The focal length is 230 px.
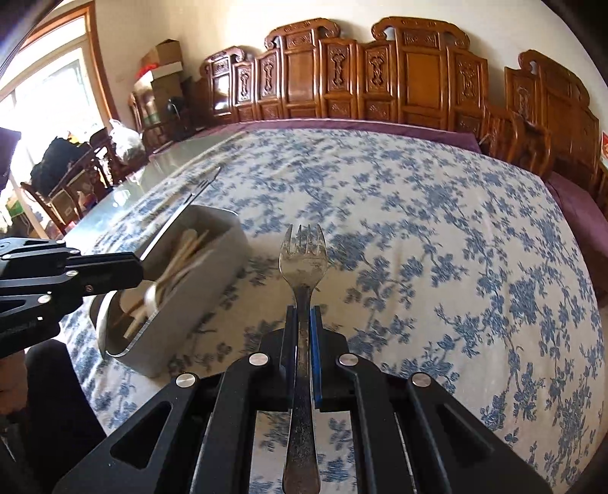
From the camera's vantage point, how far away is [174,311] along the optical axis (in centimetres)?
19.1

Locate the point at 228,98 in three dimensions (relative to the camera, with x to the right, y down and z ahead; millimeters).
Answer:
(-561, -1197, 1416)

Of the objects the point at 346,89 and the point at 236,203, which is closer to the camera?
the point at 236,203

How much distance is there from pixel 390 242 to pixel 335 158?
10.53 inches

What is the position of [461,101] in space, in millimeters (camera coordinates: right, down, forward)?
(777, -756, 752)

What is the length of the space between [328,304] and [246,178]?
1.057ft

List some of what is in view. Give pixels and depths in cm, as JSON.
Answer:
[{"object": "blue floral tablecloth", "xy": [437, 235], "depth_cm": 26.4}, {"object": "tray", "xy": [213, 281], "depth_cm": 23.1}, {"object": "metal fork", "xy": [304, 254], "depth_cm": 13.2}]

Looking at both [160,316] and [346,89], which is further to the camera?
[346,89]

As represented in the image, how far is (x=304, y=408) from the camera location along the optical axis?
7.2cm

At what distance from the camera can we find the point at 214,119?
157.0 cm

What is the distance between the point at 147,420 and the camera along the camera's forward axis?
0.147ft

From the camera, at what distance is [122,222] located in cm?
43.7

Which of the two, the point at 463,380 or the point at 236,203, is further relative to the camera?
the point at 236,203

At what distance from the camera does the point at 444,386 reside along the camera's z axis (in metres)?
0.144

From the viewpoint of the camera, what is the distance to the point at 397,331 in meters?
0.190

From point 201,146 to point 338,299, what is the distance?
79.7cm

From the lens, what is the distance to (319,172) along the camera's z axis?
41.8cm

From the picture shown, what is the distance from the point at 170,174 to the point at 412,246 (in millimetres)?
663
